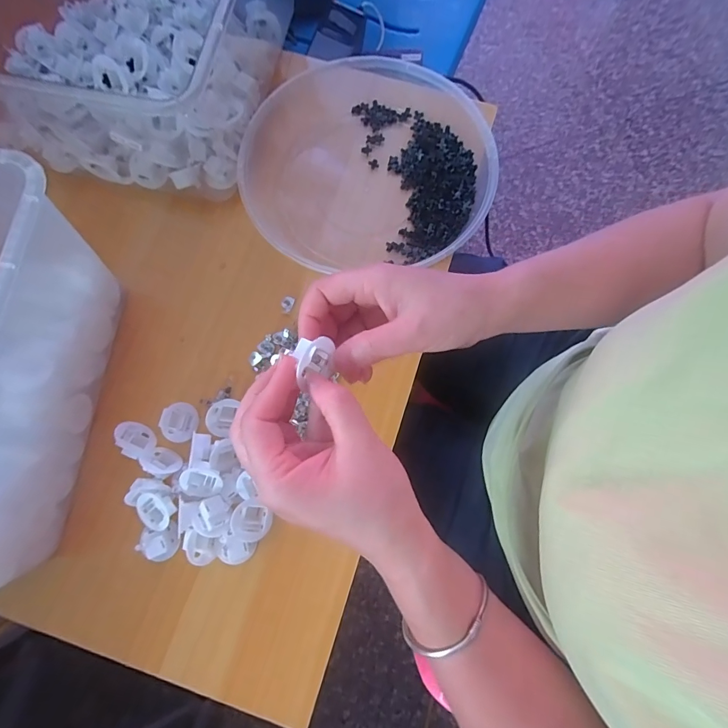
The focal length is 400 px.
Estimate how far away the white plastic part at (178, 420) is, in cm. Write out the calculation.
Edges: (178, 402), (178, 443)
Physical size ≈ 3.6 cm
Size in pixels = 443 − 402 = 41 px
Depth = focal length × physical size / size in pixels = 400 × 3.6 / 41 = 35.1 cm
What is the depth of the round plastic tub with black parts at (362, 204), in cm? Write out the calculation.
Edges: (236, 166), (499, 166)
Physical size ≈ 25.2 cm
Size in pixels = 499 − 236 = 263 px
Depth = focal length × physical size / size in pixels = 400 × 25.2 / 263 = 38.3 cm
